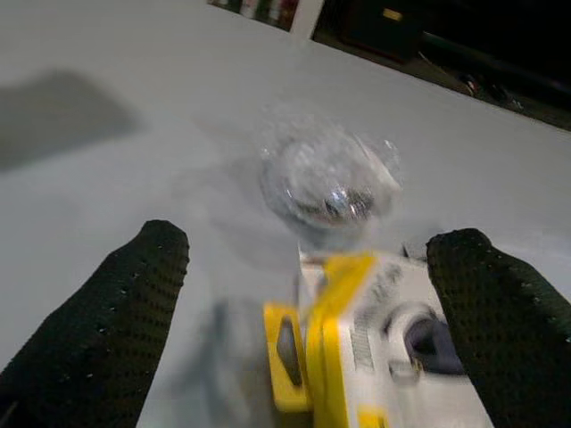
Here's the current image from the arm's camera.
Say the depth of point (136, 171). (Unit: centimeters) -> about 24.8 cm
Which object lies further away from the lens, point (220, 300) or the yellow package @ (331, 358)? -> point (220, 300)
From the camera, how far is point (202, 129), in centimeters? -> about 30.9 cm
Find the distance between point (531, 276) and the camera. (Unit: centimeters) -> about 7.2 cm
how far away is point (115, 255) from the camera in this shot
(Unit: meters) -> about 0.079 m
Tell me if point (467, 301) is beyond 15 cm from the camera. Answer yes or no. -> no
